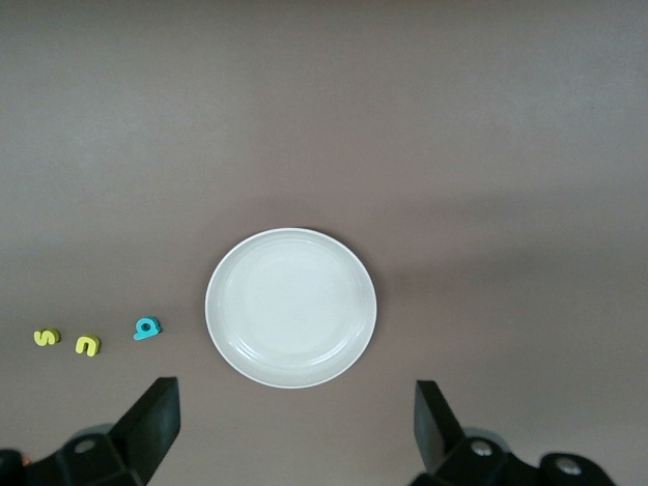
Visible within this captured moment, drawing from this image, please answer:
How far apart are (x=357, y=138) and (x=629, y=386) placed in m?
0.48

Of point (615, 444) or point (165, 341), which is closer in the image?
point (165, 341)

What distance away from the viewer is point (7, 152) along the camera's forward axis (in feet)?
1.48

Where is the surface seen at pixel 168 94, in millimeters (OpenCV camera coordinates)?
(-170, -163, 439)

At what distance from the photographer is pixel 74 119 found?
44.3 cm

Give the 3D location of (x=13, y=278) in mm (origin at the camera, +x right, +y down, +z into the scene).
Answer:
(-373, 42, 481)

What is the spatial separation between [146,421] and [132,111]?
40.9 cm

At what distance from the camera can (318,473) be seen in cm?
54.2

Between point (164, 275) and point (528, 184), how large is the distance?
17.43 inches

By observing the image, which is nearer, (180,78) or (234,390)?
(180,78)

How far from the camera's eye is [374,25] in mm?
426

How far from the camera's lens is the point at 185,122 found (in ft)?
1.46

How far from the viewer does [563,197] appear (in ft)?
1.53

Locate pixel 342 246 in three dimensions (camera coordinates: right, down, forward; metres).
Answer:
(0.021, 0.004, 0.455)

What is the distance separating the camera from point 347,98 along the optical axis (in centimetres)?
44.1

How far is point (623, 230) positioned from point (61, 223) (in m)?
0.67

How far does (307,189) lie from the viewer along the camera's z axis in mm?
462

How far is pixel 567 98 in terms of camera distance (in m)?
0.44

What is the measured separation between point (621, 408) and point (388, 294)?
0.35 meters

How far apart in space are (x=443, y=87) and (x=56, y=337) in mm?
547

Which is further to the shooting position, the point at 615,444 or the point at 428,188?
the point at 615,444
